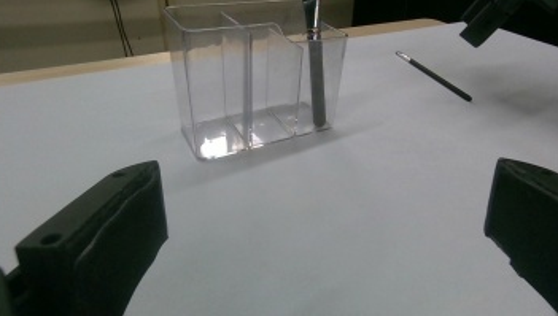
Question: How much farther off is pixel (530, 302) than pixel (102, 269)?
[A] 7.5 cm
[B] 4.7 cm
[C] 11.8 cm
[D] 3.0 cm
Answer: C

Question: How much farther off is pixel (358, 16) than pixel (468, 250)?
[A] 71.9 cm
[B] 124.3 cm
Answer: B

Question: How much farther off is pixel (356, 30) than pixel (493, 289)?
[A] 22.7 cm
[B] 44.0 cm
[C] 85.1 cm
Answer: B

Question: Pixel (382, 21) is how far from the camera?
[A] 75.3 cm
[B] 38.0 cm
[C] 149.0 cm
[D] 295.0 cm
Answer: C

